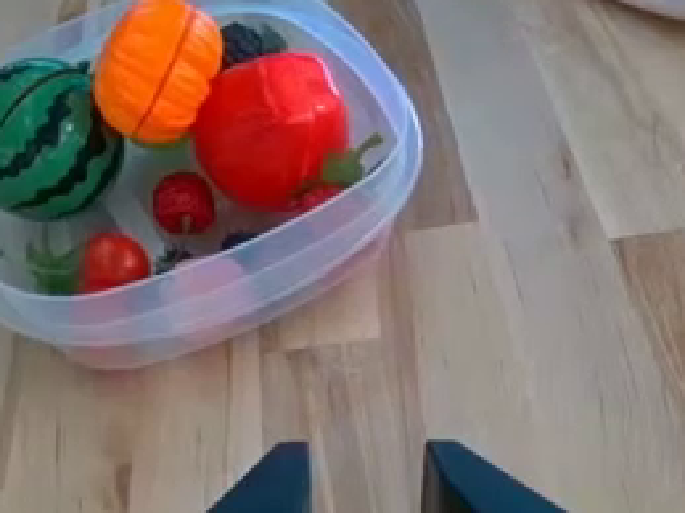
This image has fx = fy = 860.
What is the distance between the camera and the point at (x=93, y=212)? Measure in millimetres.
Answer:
About 342mm
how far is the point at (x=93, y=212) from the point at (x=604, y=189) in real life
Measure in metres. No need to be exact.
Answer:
About 0.20m
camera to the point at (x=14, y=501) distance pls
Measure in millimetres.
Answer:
About 263mm
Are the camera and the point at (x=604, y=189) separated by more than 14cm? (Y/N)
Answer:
Y
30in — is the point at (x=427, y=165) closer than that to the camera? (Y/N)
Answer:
Y
